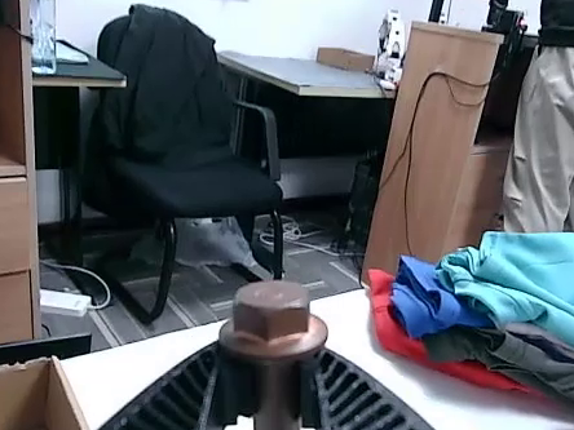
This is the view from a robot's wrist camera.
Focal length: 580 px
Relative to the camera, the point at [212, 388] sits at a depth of 0.11 m.
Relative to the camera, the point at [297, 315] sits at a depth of 0.12 m.
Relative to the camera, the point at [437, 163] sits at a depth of 1.93 m.
